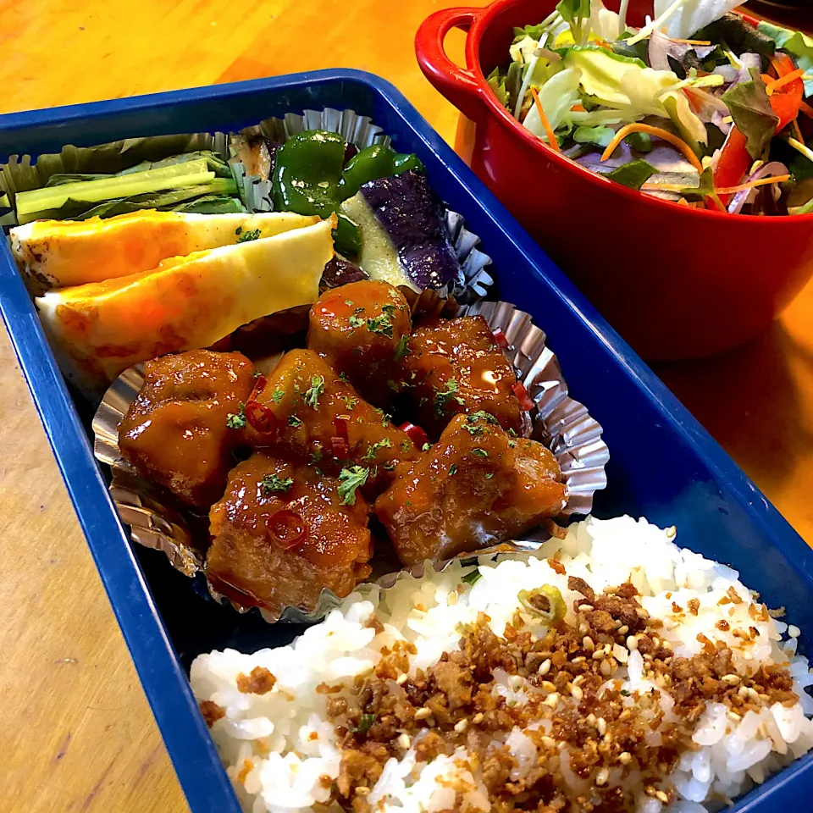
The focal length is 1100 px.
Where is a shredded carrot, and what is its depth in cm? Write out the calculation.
Pixel: (657, 135)
Endpoints: (615, 135), (694, 151)
Span in pixels = √((694 - 615)² + (151 - 135)²) = 81 px
Real span ≈ 1.9 cm
Distance = focal length × real span / span in pixels = 1100 × 1.9 / 81 = 25.8 cm
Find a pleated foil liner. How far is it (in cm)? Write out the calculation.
Pixel: (545, 428)
Endpoints: (113, 500), (592, 420)
Span in pixels = √((592 - 113)² + (500 - 420)²) = 486 px
Real span ≈ 10.6 cm
Distance = focal length × real span / span in pixels = 1100 × 10.6 / 486 = 24.0 cm
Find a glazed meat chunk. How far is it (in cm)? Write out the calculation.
Pixel: (470, 492)
Endpoints: (385, 526), (555, 458)
Span in pixels = √((555 - 385)² + (526 - 458)²) = 183 px
Real span ≈ 3.7 cm
Distance = focal length × real span / span in pixels = 1100 × 3.7 / 183 = 22.2 cm
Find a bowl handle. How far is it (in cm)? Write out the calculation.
Pixel: (443, 64)
Endpoints: (437, 11), (467, 118)
Span in pixels = √((467 - 437)² + (118 - 11)²) = 111 px
Real span ≈ 2.6 cm
Distance = focal length × real span / span in pixels = 1100 × 2.6 / 111 = 25.8 cm
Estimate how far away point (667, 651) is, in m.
0.213
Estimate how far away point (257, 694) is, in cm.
20.7
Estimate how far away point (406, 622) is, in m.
0.222
